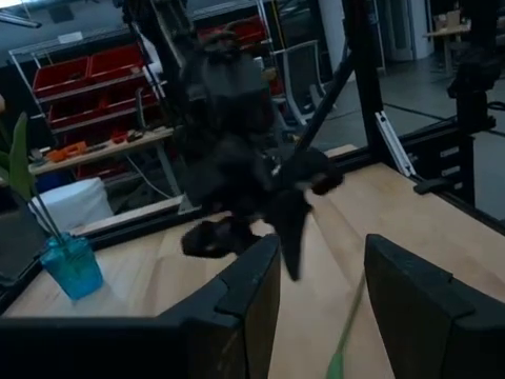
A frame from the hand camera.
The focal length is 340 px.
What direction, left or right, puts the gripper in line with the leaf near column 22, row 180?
left

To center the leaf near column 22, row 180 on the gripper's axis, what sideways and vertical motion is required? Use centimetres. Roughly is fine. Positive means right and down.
(-33, 6)

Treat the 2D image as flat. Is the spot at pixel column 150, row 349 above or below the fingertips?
below

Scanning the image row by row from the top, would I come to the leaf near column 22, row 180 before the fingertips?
yes

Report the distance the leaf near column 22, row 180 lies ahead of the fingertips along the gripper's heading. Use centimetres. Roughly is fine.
27

